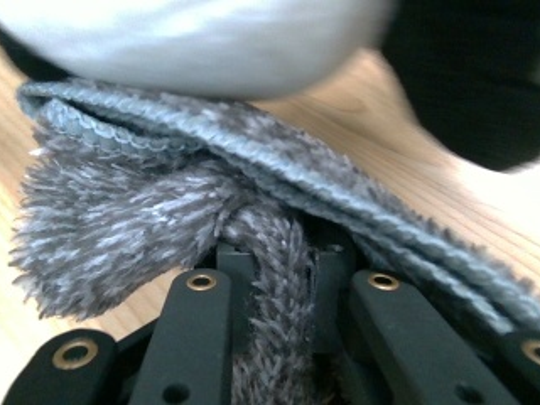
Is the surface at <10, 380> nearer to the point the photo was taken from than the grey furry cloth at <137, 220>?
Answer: no
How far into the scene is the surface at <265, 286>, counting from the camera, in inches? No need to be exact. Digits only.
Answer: 3
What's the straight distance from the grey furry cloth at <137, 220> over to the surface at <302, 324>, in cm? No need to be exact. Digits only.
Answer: 4
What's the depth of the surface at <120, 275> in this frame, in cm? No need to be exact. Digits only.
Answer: 8
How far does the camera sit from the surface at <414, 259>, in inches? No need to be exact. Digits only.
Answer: 3
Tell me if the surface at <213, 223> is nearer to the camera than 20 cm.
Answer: yes
